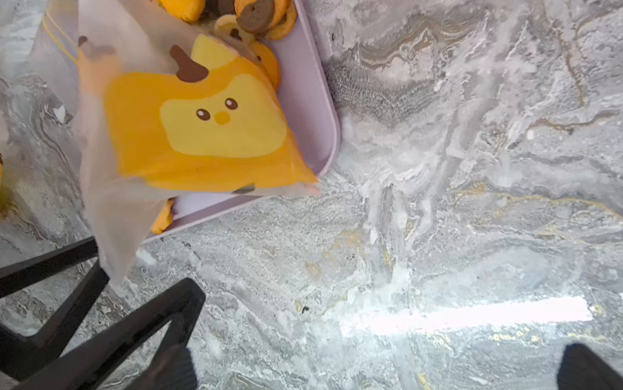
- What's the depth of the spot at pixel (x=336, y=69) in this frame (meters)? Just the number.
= 0.266
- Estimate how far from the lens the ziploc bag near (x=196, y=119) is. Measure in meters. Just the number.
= 0.211
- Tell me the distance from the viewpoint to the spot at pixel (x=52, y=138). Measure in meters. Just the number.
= 0.471
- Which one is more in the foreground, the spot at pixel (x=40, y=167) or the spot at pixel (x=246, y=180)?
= spot at pixel (x=246, y=180)
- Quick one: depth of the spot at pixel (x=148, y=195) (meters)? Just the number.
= 0.193
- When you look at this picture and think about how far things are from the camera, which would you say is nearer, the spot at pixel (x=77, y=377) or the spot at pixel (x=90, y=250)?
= spot at pixel (x=77, y=377)
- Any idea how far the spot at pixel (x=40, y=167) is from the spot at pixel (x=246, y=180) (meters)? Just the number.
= 0.389
